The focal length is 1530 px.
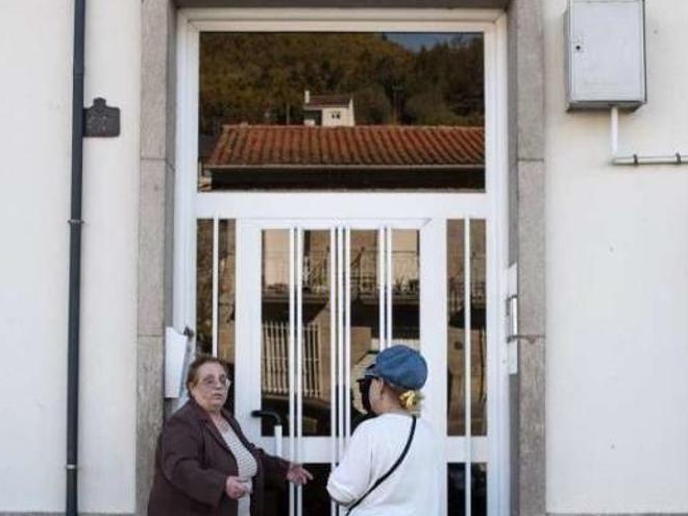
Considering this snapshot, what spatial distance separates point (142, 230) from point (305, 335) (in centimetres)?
91

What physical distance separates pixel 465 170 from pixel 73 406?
2.07 m

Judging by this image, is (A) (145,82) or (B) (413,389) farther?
(A) (145,82)

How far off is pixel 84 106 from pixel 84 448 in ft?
4.91

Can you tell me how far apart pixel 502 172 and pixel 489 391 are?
100cm

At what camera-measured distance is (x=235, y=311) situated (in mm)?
6981

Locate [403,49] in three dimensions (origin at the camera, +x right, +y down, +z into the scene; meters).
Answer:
(0.28, -0.97, 7.13)

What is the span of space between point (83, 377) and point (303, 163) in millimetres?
1408

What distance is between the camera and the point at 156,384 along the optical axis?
6.58 metres

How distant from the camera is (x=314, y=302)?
698 centimetres

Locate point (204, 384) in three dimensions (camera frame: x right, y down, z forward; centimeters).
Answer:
(-57, 52, 629)

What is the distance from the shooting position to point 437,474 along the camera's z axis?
567 cm

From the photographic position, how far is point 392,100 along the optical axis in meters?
7.13

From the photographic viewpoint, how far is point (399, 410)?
559 cm

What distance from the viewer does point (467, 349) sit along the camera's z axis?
6.97 metres

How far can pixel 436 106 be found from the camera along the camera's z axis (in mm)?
7101

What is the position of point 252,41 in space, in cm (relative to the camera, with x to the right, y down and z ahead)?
(-43, -101, 714)

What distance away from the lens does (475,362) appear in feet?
22.9

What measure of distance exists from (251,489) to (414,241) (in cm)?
143

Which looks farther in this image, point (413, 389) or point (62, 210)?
point (62, 210)

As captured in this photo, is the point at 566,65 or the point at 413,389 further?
the point at 566,65
